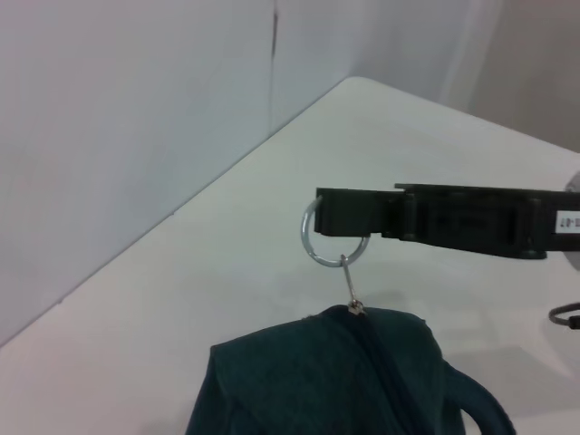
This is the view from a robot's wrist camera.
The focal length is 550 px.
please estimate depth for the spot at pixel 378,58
81.0 cm
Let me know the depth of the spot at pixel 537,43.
122.9 cm
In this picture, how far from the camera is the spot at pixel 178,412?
39.0 cm
